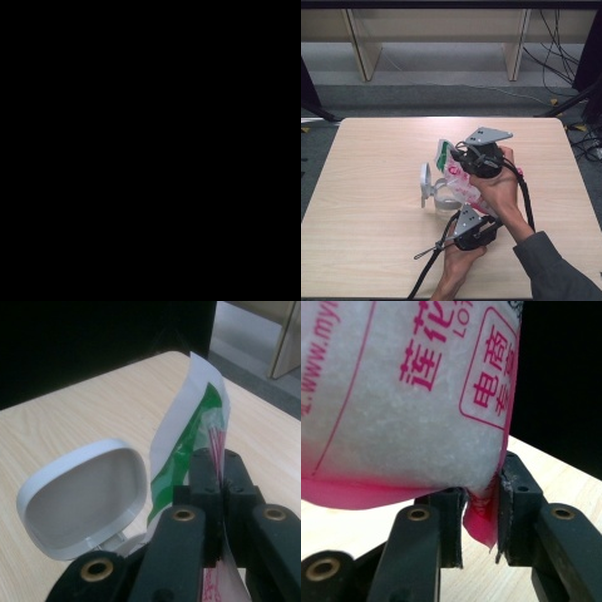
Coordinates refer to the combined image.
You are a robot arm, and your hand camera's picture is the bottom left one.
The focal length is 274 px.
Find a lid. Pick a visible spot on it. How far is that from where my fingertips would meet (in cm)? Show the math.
Where the fingertips would meet: pixel (208, 467), depth ≈ 11.2 cm
Lid: pixel (84, 497), depth ≈ 16.1 cm
Ahead = object depth − fingertip depth = 16.1 − 11.2 = 4.9 cm
Right of the fingertips ≈ -6.9 cm
Down from the fingertips ≈ 2.0 cm
Total distance = √(ahead² + right² + down²) = √(4.9² + (-6.9)² + 2.0²) = 8.7 cm
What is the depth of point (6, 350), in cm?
71.6
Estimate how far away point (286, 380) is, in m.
1.851
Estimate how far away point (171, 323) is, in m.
1.138
